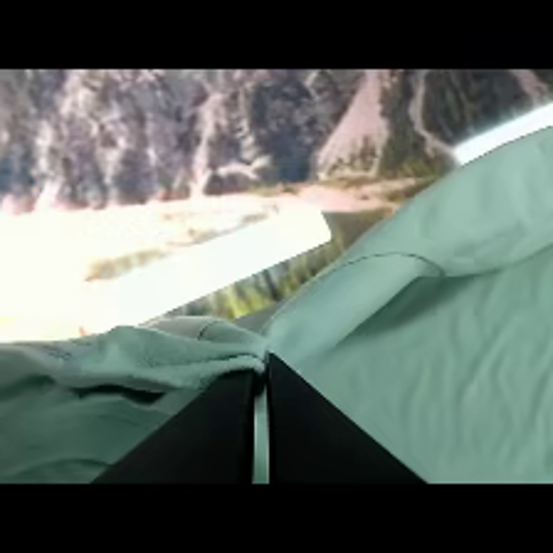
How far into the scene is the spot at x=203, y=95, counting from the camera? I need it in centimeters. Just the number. 42.5
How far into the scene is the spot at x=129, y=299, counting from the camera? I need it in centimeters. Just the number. 37.1
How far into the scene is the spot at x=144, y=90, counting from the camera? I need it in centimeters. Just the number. 40.9
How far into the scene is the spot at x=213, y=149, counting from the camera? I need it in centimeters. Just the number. 41.8
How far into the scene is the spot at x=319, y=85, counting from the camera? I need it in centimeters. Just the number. 46.4
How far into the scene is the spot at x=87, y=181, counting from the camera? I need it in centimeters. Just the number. 38.1
